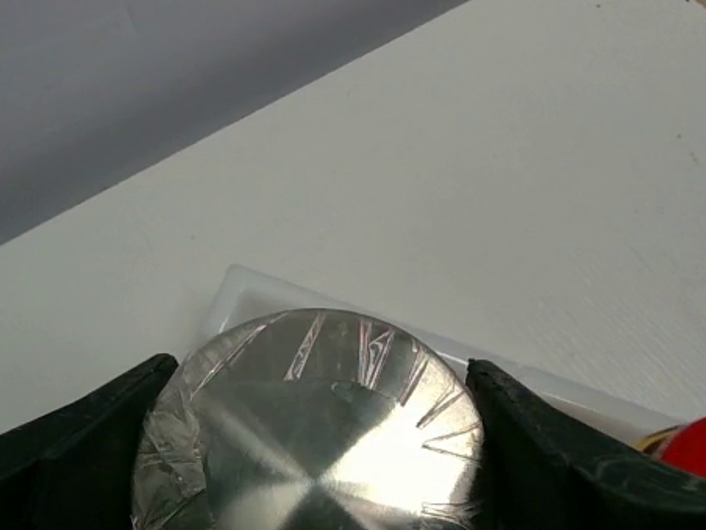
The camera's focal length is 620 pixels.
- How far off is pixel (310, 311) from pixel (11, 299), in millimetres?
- 258 millimetres
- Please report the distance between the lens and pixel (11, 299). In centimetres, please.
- 31.2 centimetres
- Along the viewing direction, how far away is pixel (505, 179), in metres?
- 0.363 metres
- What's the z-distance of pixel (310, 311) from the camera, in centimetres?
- 11.7 centimetres
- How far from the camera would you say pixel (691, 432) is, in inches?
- 6.6 inches
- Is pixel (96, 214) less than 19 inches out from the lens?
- yes
